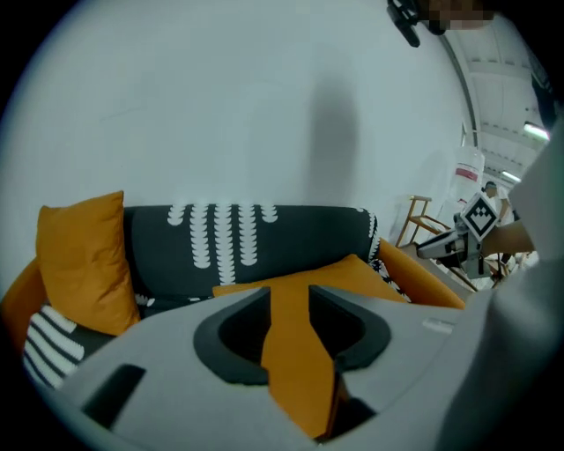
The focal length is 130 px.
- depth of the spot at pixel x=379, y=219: 652mm
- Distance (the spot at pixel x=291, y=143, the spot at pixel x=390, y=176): 540mm
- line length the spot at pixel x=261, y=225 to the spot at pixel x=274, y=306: 211mm
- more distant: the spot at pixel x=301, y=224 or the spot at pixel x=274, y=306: The spot at pixel x=301, y=224
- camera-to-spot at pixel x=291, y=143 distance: 358mm
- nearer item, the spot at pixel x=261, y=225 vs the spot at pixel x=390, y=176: The spot at pixel x=261, y=225
